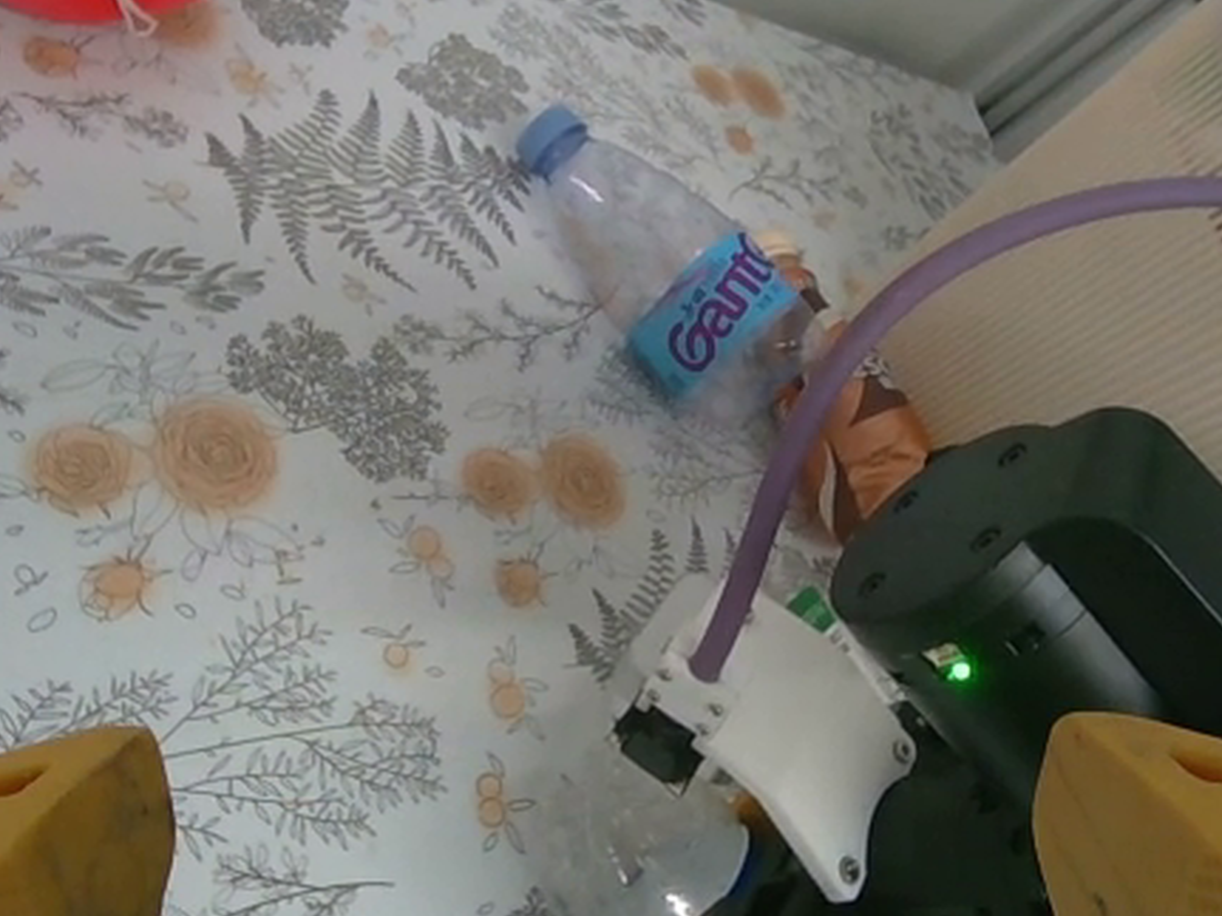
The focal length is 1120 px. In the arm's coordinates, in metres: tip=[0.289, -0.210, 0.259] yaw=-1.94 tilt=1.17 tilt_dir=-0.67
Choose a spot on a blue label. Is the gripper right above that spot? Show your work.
Blue label: at (710, 321)
Spot straight below the gripper: below the picture
Gap right in the picture ≈ 0.187 m
Gap up in the picture ≈ 0.258 m
Picture right, in the arm's axes = (cos(yaw), sin(yaw)) = (cos(-1.94), sin(-1.94)) = (-0.361, -0.933)
Picture up, in the arm's axes = (-sin(yaw), cos(yaw)) = (0.933, -0.361)
Move = gap right * picture right + gap up * picture up = 0.187 * (-0.361, -0.933) + 0.258 * (0.933, -0.361) = (0.173, -0.268) m
Goal = tip + move = (0.289, -0.210) + (0.173, -0.268) = (0.462, -0.478) m
Distance to move = sqrt(0.173^2 + (-0.268)^2) = 0.319 m
Lined up (within 0.02 m)? 0.319 >= 0.02, so no
